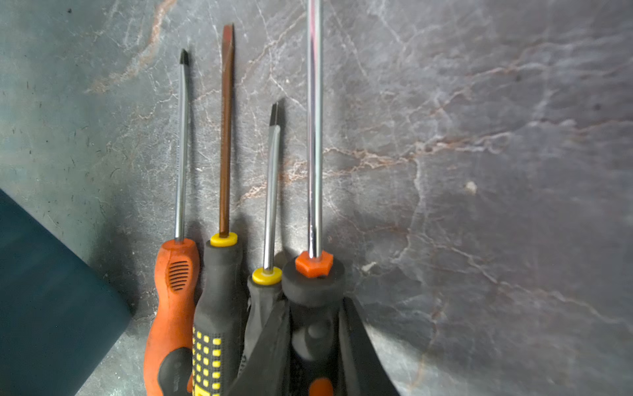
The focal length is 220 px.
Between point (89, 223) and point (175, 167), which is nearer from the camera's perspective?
point (175, 167)

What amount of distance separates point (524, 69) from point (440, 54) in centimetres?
2.3

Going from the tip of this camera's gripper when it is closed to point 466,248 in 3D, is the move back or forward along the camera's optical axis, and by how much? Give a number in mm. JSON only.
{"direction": "back", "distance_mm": 18}

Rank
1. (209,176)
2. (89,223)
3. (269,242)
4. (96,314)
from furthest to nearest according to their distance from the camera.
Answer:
(89,223), (96,314), (209,176), (269,242)

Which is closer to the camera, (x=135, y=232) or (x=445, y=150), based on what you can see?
(x=445, y=150)

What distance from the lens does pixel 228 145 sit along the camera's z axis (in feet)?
0.371

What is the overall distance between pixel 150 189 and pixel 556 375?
8.46 inches

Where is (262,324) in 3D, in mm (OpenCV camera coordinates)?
(-23, 57, 103)

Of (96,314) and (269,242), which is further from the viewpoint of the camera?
(96,314)

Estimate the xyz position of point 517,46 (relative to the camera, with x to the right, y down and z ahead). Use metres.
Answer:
(0.061, -0.040, 0.065)

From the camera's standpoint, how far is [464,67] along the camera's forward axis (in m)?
0.071

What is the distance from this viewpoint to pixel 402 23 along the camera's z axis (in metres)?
0.076

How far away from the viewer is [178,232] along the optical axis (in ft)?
0.423

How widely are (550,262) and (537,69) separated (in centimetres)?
5.4

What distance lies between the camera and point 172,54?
0.410ft

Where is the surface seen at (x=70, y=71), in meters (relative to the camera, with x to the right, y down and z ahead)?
(-0.192, -0.090, 0.176)

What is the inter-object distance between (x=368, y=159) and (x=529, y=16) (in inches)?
2.30

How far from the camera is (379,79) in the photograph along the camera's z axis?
0.082 m

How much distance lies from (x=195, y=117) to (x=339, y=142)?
86 mm

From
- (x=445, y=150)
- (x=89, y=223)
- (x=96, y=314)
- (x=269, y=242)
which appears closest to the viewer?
(x=445, y=150)

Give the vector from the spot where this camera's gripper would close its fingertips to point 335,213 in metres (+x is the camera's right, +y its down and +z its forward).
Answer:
(0.010, -0.042, 0.001)

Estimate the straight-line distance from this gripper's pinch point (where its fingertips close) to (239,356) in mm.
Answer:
49

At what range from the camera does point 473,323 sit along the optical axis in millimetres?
80

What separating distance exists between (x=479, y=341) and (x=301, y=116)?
10.6 cm

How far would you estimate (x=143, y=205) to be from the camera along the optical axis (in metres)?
0.158

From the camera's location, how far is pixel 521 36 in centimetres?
6.4

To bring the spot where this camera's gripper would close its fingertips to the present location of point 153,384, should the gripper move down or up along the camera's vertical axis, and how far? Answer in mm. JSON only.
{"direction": "down", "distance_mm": 51}
